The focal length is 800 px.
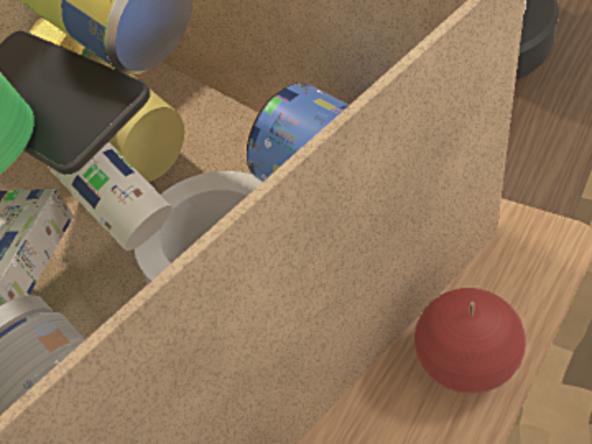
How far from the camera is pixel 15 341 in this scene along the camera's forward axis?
43.6 centimetres

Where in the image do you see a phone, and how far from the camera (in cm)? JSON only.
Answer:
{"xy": [68, 99], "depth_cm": 50.2}

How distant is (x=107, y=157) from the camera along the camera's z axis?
21.00 inches

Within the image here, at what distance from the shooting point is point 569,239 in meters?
0.582

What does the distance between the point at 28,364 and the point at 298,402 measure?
15.9 centimetres

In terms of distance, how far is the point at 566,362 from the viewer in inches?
50.44

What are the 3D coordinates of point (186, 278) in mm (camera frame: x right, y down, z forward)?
(-45, 24, 329)

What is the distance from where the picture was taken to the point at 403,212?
45.8cm

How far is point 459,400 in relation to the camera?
51.1 cm

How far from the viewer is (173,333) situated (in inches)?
13.38

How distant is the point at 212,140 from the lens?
27.09 inches

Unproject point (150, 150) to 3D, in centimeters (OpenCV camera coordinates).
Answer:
(-11.5, -5.6, 62.5)
